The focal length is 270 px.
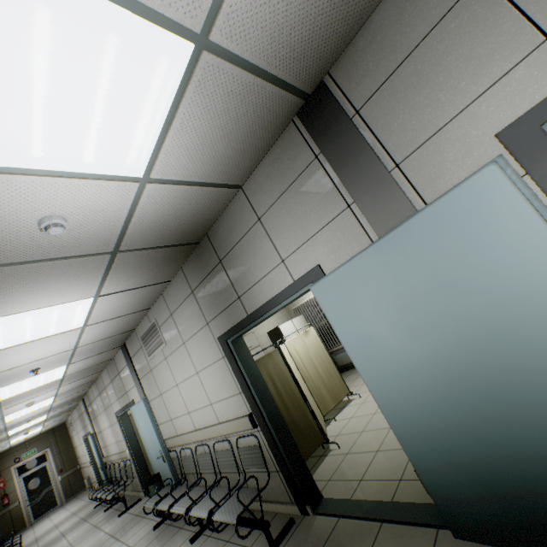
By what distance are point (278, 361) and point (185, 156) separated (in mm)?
3345

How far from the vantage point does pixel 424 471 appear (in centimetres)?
196

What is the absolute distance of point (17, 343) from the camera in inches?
133

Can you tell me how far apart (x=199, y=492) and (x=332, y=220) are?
4.22 m

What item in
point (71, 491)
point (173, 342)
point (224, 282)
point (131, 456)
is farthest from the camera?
point (71, 491)

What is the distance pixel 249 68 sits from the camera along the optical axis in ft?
5.48

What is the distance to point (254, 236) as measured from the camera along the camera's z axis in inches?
110

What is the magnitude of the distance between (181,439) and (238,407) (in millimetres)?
2044

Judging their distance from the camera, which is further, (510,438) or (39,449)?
(39,449)

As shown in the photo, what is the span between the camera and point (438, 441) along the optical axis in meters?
1.84

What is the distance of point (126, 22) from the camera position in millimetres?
1184

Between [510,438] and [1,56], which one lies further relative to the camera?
[510,438]

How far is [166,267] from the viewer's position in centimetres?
354

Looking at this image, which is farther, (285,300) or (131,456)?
(131,456)

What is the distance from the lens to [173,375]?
15.2ft

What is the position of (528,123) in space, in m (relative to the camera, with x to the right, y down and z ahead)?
(1.28, -0.75, 1.37)

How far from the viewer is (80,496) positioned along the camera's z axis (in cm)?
1209

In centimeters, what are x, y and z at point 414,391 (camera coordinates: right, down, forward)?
(97, 81, 188)

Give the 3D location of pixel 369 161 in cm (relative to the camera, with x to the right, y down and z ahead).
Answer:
(67, -78, 190)

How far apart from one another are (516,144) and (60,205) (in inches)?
108

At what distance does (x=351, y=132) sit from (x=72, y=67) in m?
1.63

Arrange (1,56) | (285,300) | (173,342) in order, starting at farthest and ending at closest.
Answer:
(173,342) → (285,300) → (1,56)

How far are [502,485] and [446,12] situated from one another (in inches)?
108
